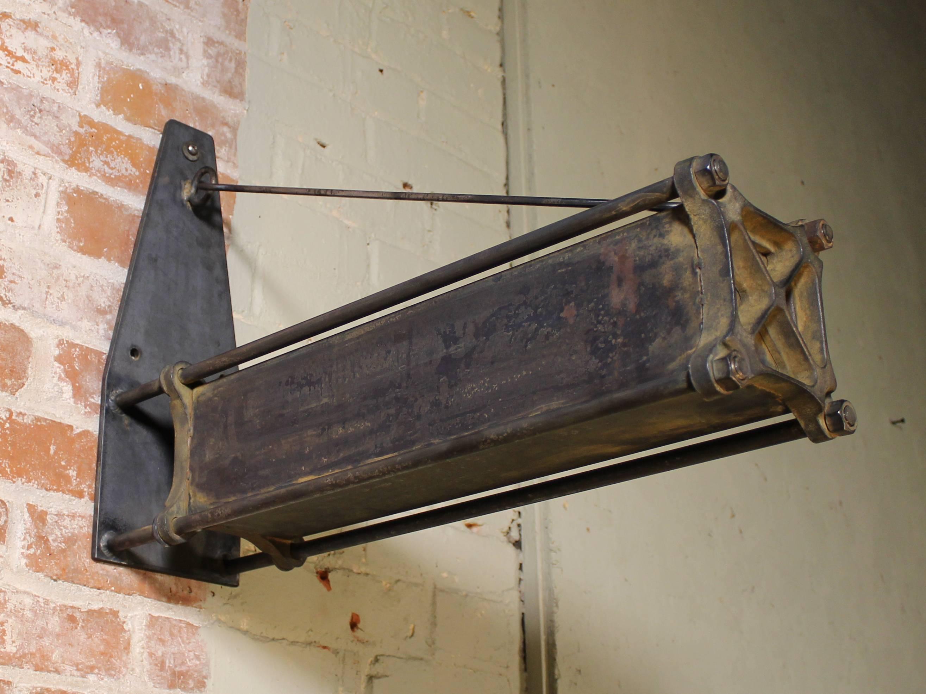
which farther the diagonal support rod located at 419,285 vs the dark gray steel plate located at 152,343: dark gray steel plate
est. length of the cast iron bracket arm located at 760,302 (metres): 0.2
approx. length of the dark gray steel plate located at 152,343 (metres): 0.4
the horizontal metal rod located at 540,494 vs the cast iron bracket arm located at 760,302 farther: horizontal metal rod
